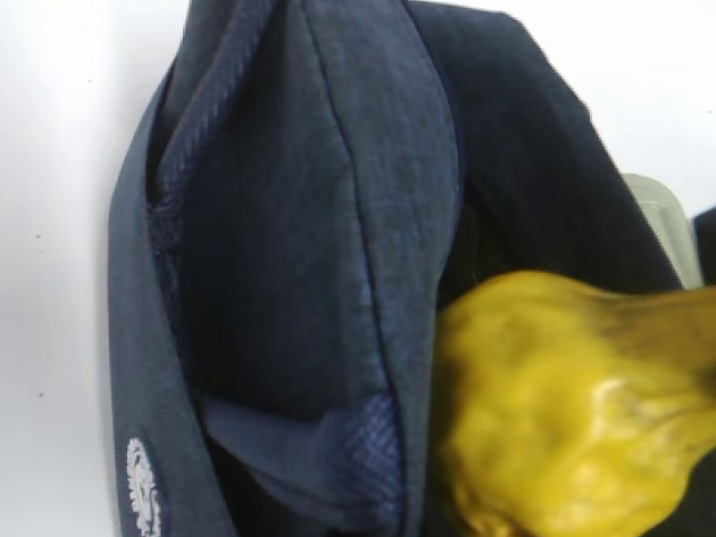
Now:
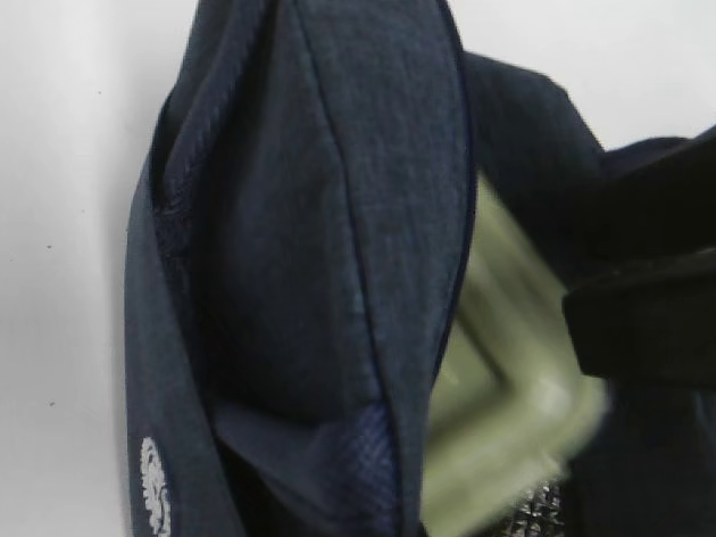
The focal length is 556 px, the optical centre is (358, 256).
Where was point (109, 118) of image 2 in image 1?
[100, 110]
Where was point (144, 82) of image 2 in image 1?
[136, 75]
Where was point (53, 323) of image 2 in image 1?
[41, 314]
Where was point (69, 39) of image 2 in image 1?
[61, 30]
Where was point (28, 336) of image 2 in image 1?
[15, 327]
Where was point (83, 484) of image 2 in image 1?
[68, 475]
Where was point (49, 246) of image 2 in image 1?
[37, 237]
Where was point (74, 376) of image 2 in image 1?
[60, 367]
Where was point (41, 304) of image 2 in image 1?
[28, 295]
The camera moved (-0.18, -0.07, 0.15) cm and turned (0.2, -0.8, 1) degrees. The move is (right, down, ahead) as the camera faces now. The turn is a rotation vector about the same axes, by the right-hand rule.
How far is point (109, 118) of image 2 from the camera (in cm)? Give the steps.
Same point in image 1: (100, 110)
Lens distortion: small
Without the rotation = (100, 110) rotated by (-0.2, 0.8, -1) degrees = (107, 117)
Disparity in x = 107 - 109 = -2 px, too small to triangulate
Depth ≈ 29.0 cm
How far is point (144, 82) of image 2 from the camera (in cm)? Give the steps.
Same point in image 1: (136, 75)
Lens distortion: small
Without the rotation = (136, 75) rotated by (-0.2, 0.8, -1) degrees = (142, 82)
Disparity in x = 142 - 144 = -2 px, too small to triangulate
Depth ≈ 29.7 cm
